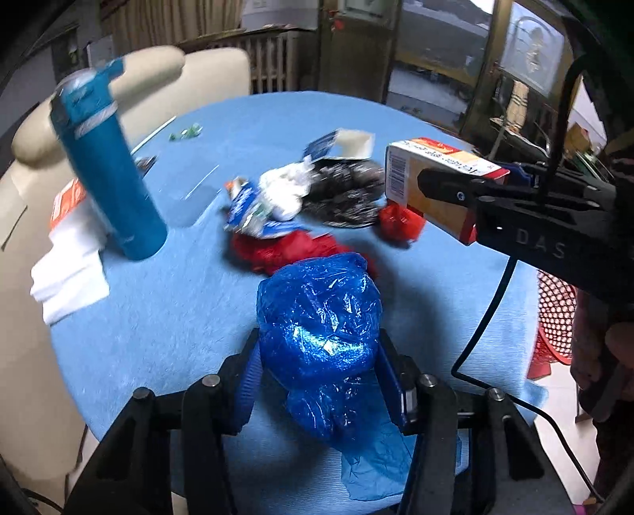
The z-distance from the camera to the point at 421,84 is 189.5 cm.
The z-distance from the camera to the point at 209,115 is 47.7 cm.
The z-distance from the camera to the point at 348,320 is 10.5 cm.
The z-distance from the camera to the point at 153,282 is 22.0 cm.
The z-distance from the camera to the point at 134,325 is 19.3 cm.
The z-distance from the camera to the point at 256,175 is 32.0 cm.
